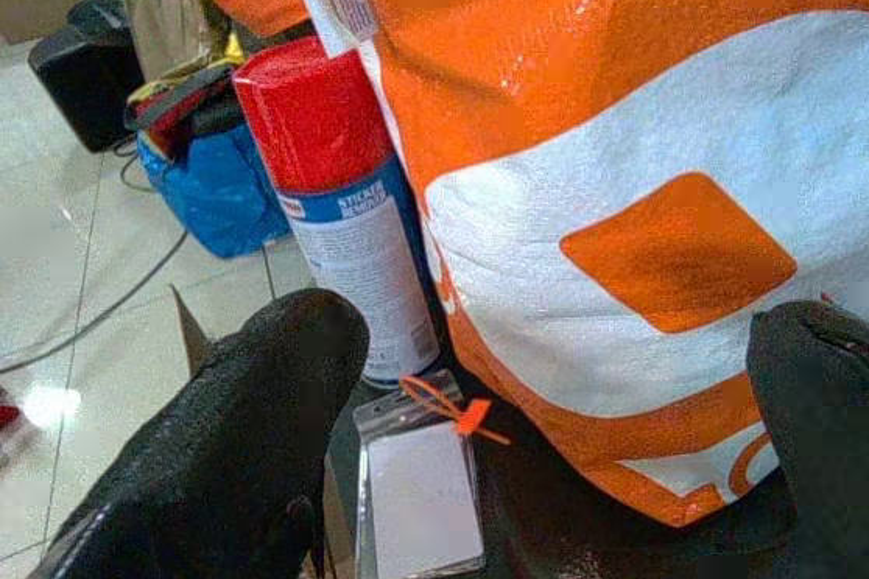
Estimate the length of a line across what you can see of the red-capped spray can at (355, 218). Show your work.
Real span ≈ 18.8 cm
Edges: (285, 45), (419, 372)
Apparent span = √((419 - 285)² + (372 - 45)²) = 353 px
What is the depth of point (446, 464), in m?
0.337
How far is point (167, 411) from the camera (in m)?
0.067
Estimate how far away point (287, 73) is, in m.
0.264
